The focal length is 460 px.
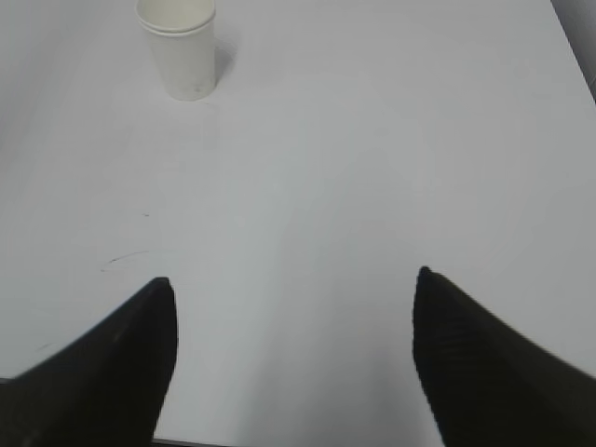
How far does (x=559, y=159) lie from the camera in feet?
1.45

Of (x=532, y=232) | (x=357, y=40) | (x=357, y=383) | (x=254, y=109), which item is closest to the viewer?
(x=357, y=383)

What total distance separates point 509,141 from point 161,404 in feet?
1.43

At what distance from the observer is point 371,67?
1.696 ft

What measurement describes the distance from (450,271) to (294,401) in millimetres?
158

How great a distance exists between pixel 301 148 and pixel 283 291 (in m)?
0.15

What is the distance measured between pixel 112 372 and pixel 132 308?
19 mm

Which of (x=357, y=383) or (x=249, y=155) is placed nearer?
(x=357, y=383)

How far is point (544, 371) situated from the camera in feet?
0.25

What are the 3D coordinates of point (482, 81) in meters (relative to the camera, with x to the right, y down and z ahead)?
(0.202, -0.138, 0.508)

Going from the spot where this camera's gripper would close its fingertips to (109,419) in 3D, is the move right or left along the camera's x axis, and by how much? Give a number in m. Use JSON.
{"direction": "left", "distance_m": 0.032}

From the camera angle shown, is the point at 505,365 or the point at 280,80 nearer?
the point at 505,365

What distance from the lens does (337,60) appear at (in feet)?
1.72

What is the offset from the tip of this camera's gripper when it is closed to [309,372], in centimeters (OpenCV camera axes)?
(0.8, 8.9, 19.5)

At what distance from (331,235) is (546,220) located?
0.616 ft

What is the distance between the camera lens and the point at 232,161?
42.8 cm

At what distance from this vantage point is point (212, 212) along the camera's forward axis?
39.3 cm

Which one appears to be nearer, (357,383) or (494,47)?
(357,383)

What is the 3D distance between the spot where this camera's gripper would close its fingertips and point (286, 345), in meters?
0.22

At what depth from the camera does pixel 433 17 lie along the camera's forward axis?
58.2 cm

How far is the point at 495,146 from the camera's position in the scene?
0.45 metres

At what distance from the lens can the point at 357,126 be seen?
1.510ft

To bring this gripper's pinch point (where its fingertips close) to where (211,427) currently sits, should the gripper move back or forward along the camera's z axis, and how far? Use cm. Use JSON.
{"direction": "forward", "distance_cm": 17.4}

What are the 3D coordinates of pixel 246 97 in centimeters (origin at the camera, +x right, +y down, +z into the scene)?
(-5.7, -11.5, 48.1)

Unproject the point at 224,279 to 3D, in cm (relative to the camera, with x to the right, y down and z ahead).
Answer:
(-5.9, 5.7, 35.5)

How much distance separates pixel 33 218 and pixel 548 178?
0.46m

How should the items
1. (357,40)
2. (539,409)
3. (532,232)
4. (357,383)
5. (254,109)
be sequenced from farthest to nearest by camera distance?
1. (357,40)
2. (254,109)
3. (532,232)
4. (357,383)
5. (539,409)
